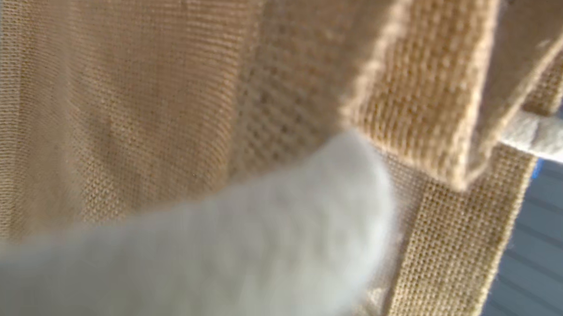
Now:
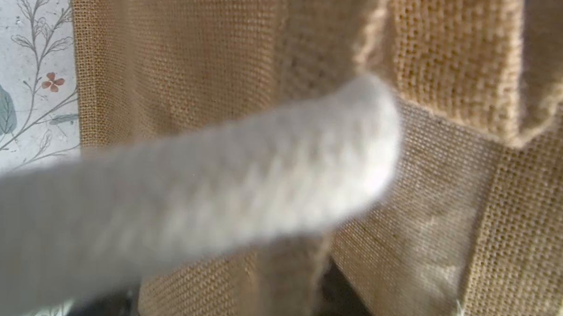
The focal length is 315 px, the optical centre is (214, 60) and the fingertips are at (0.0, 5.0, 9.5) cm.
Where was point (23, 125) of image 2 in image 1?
out of view
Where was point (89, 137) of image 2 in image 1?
[5, 147]
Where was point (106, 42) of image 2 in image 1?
[38, 41]
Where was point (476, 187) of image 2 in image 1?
[404, 214]
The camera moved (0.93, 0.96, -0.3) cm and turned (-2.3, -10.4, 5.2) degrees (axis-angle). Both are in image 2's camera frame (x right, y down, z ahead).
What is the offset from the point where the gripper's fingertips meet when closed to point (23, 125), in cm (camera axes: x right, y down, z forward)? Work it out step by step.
Match in image 1: out of view, so can't triangulate
Depth by eye ≈ 23.0 cm
Right of the camera ≈ -14.0 cm
Down from the camera ≈ 4.5 cm
From the fingertips = (right, down, depth) - fingertips = (-14.0, 4.5, 23.0) - (0.0, 5.0, 9.5) = (-14.0, -0.5, 13.5) cm
Between the fingers? no
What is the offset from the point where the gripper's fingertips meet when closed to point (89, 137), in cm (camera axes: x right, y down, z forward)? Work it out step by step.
Match in image 1: (5, 147)
Lens distortion: small
Without the rotation = (5, 147) rotated by (2.3, 10.4, -5.2) degrees = (88, 140)
Disparity in y = 140 - 137 = 3 px, too small to triangulate
Depth by eye ≈ 24.5 cm
Right of the camera ≈ -9.8 cm
Down from the camera ≈ 5.6 cm
From the fingertips = (right, down, depth) - fingertips = (-9.8, 5.6, 24.5) - (0.0, 5.0, 9.5) = (-9.8, 0.6, 15.0) cm
Between the fingers? no
